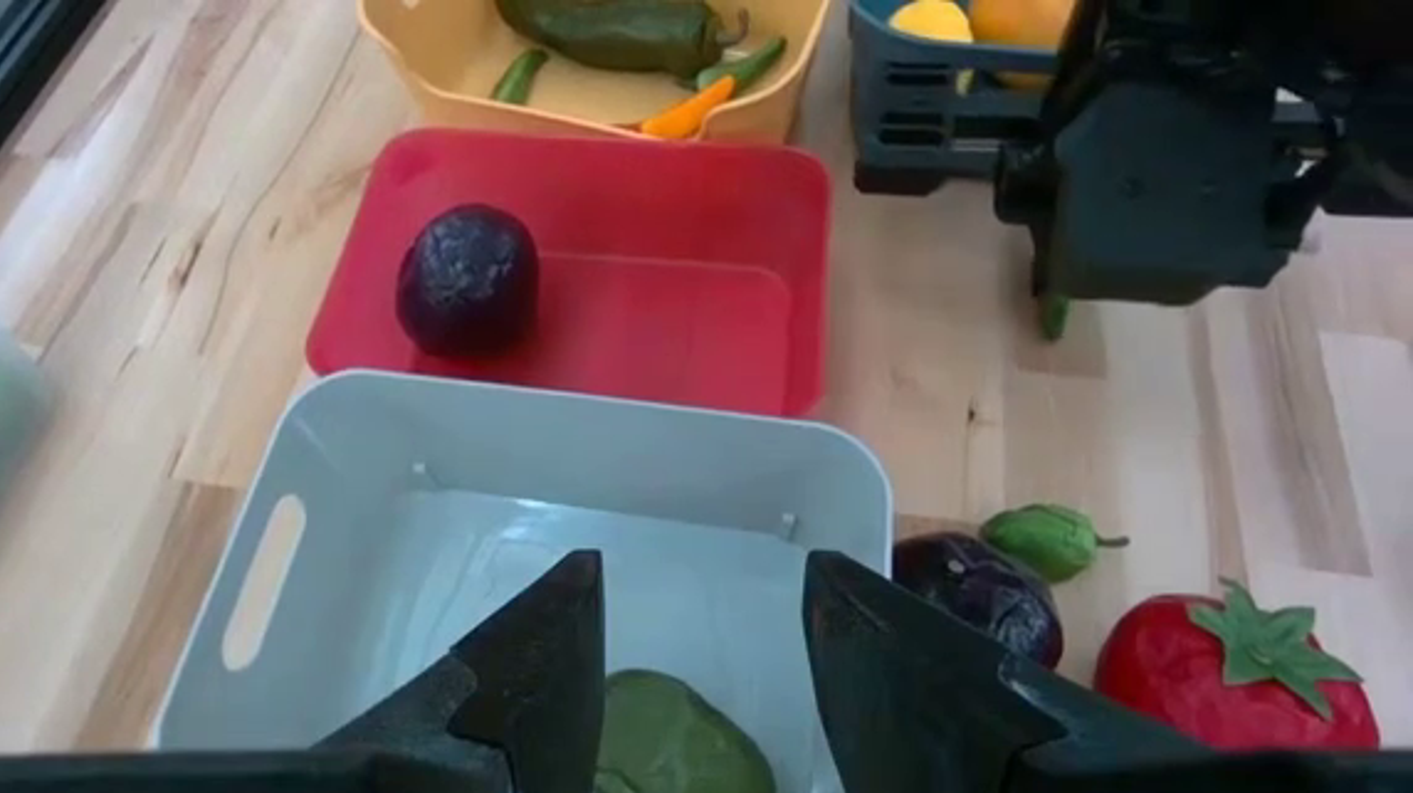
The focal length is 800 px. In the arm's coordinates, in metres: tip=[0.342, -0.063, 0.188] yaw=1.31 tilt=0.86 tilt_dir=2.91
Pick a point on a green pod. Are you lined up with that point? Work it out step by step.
Green pod: pixel (683, 772)
Spot straight below the gripper: (683, 756)
Error right in the picture ≈ -0.001 m
Error up in the picture ≈ -0.004 m
Picture right, in the arm's axes = (cos(yaw), sin(yaw)) = (cos(1.31), sin(1.31)) = (0.258, 0.966)
Picture up, in the arm's axes = (-sin(yaw), cos(yaw)) = (-0.966, 0.258)
Move = error right × picture right + error up × picture up = -0.001 × (0.258, 0.966) + (-0.004) × (-0.966, 0.258) = (0.004, -0.002) m
Goal = tip + move = (0.342, -0.063) + (0.004, -0.002) = (0.346, -0.065) m
Distance to move = √(0.004² + (-0.002)²) = 0.004 m
Lined up (within 0.02 m)? 0.004 < 0.02, so yes
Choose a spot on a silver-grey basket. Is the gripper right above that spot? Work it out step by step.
Silver-grey basket: pixel (327, 534)
Spot straight below the gripper: (683, 756)
Error right in the picture ≈ -0.125 m
Error up in the picture ≈ 0.077 m
Picture right, in the arm's axes = (cos(yaw), sin(yaw)) = (cos(1.31), sin(1.31)) = (0.258, 0.966)
Picture up, in the arm's axes = (-sin(yaw), cos(yaw)) = (-0.966, 0.258)
Move = error right × picture right + error up × picture up = -0.125 × (0.258, 0.966) + 0.077 × (-0.966, 0.258) = (-0.107, -0.101) m
Goal = tip + move = (0.342, -0.063) + (-0.107, -0.101) = (0.235, -0.164) m
Distance to move = √((-0.107)² + (-0.101)²) = 0.147 m
Lined up (within 0.02 m)? 0.147 ≥ 0.02, so no
